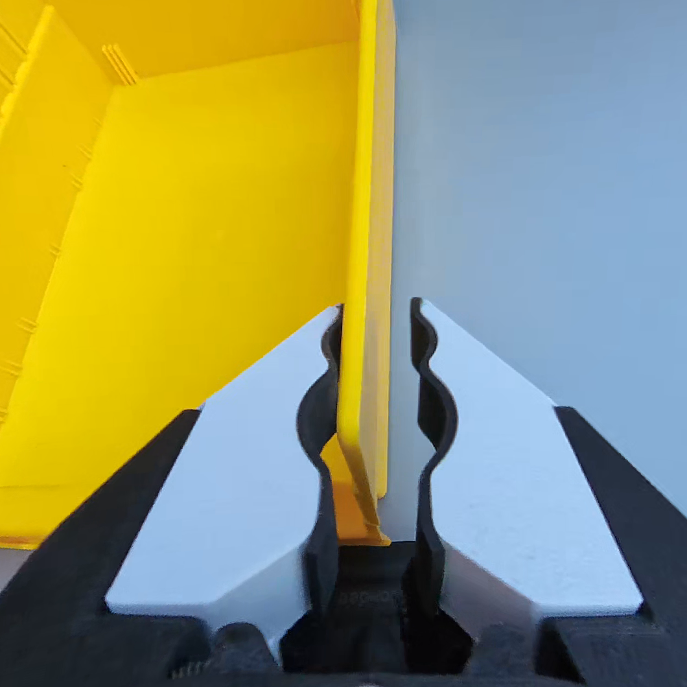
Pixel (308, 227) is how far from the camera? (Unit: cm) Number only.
26.1
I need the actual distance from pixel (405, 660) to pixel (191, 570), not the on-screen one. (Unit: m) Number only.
0.116
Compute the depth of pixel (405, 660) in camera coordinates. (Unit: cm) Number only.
15.6
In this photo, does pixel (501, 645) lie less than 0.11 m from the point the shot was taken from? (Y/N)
Y
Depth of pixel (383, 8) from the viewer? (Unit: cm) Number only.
20.5
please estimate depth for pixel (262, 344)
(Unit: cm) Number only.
23.9
